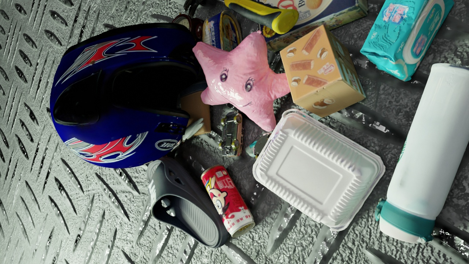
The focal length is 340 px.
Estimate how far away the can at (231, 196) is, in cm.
64.2
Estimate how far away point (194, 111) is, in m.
0.726
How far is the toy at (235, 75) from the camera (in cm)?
58.0
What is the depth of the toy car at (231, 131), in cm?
66.2
